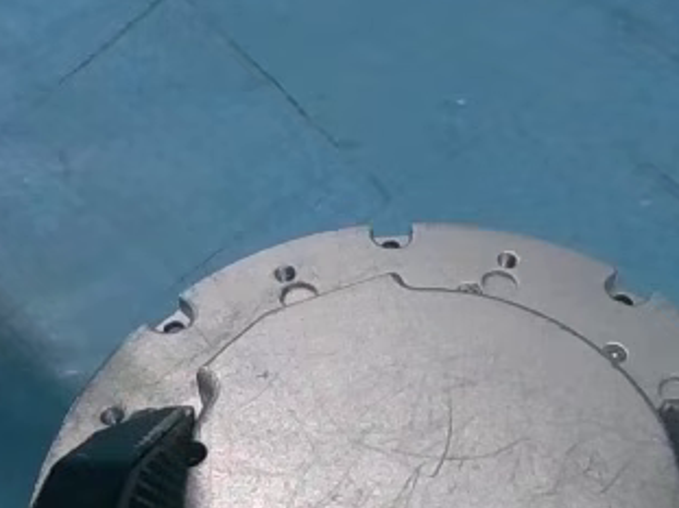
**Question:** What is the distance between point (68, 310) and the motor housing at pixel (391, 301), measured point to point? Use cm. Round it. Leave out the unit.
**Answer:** 9

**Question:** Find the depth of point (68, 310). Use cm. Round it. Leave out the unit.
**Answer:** 17

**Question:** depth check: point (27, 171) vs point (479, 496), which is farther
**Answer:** point (27, 171)

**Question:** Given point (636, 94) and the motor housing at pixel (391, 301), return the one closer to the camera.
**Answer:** motor housing at pixel (391, 301)

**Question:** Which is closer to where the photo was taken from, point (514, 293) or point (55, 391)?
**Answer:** point (514, 293)

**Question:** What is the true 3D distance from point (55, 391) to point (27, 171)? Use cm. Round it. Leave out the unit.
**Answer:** 7

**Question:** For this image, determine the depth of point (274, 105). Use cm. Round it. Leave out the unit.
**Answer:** 22

